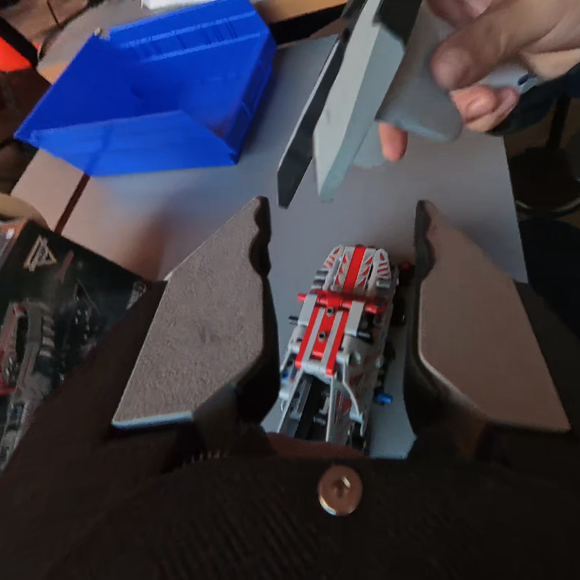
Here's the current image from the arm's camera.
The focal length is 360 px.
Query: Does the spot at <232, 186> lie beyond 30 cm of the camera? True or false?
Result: true
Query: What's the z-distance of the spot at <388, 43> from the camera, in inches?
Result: Roughly 4.6 in from the viewpoint.
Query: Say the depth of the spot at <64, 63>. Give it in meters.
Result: That's 0.647 m.
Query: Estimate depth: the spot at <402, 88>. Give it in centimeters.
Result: Close to 13.1 cm.
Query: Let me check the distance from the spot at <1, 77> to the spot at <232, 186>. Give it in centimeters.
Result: About 239.5 cm apart.
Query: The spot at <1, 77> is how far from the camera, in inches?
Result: I'd say 80.8 in.
